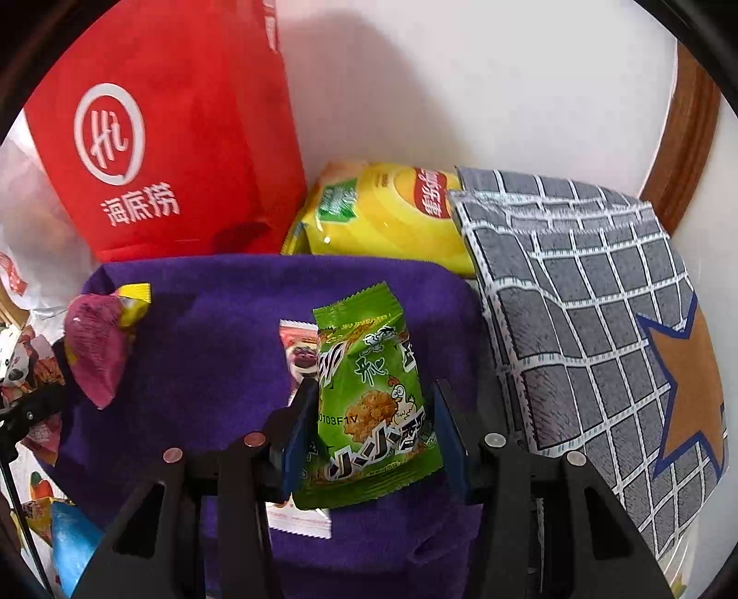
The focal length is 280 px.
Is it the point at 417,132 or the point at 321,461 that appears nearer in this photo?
the point at 321,461

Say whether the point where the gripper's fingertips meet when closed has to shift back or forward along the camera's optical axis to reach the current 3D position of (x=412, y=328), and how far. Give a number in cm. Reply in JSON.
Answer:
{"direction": "forward", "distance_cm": 3.6}

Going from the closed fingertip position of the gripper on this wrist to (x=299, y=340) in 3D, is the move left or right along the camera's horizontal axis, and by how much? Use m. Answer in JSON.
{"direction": "left", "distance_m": 0.045}

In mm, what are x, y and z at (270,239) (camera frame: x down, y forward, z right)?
(-52, 187, -74)

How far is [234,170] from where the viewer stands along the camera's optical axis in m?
0.135

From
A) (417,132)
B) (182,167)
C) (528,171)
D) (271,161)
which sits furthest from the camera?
(528,171)

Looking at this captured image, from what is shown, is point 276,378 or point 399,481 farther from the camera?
point 276,378

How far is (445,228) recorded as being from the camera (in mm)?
199

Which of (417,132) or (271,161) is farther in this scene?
(417,132)

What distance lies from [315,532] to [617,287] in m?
0.269

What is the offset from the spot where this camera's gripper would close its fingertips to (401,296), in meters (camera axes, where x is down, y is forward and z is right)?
(-0.047, 0.045, 0.016)

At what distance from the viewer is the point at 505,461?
0.209ft

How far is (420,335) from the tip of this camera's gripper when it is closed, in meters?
0.046

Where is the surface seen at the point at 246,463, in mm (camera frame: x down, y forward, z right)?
(41, 63, -35)

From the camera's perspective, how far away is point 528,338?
0.393 ft

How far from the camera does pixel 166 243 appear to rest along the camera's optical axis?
0.177 m

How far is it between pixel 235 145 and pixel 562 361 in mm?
208

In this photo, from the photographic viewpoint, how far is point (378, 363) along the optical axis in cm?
9.9

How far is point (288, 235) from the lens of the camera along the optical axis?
0.197 metres

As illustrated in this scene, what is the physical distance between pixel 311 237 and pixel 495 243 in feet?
0.401

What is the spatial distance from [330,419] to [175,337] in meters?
0.162

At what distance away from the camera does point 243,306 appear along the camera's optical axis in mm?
192

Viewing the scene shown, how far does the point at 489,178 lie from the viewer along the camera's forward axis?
0.198 metres

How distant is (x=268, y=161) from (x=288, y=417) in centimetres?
15.5

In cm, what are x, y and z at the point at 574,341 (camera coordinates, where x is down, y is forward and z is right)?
(1.7, 14.7, 12.6)

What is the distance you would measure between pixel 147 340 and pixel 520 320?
259 mm

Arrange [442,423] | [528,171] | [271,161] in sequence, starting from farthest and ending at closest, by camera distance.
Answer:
[528,171] > [271,161] > [442,423]
